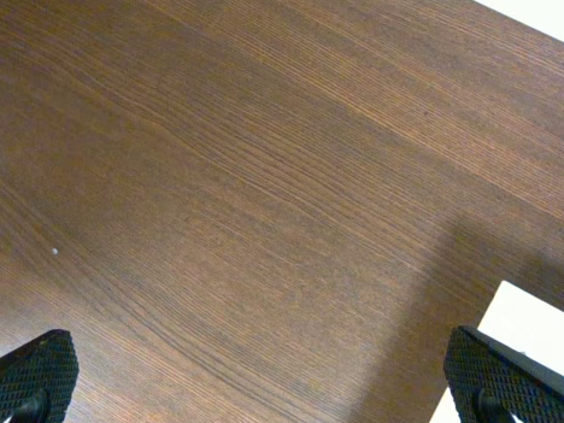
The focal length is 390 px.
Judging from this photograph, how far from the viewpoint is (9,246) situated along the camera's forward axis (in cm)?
35.6

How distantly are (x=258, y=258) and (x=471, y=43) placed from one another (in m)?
0.280

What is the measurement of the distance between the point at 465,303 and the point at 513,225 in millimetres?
80

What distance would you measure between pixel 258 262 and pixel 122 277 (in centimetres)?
12.6

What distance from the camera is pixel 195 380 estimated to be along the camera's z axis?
1.115 feet

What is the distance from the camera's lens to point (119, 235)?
1.165 ft

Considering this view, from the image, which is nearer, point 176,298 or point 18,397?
point 18,397

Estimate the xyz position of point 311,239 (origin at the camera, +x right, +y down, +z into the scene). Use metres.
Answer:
(0.026, 0.025, 0.352)

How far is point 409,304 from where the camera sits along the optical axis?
34.5 cm

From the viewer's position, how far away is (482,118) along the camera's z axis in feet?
1.184

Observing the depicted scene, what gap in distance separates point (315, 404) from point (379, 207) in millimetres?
179

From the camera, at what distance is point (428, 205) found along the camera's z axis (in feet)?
1.160

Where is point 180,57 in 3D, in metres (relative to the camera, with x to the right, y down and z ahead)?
(-0.099, -0.149, 0.373)

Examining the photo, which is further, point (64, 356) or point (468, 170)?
point (468, 170)

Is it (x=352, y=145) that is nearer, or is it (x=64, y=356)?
(x=64, y=356)

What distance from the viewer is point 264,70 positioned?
370 millimetres

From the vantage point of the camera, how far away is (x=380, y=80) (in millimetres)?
367

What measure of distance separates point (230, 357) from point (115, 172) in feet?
0.657

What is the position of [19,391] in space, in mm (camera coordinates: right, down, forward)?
(-50, 34, 72)

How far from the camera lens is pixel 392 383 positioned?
33.7cm

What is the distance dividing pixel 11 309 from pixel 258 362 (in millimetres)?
234
